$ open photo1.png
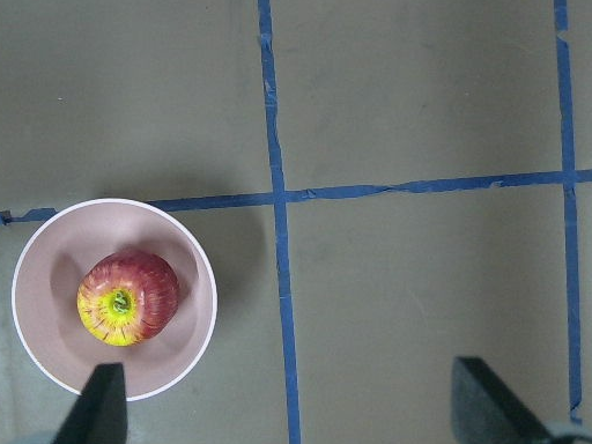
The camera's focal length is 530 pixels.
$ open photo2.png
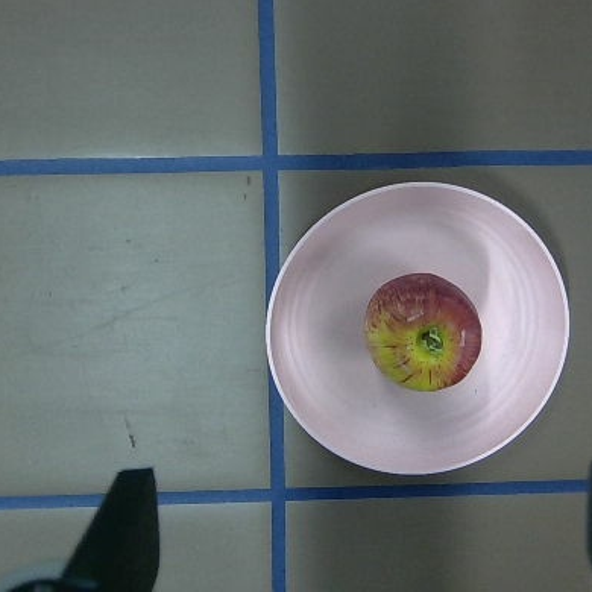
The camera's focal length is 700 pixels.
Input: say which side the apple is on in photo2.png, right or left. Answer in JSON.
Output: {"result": "right"}
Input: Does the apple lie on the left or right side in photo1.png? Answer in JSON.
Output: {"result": "left"}
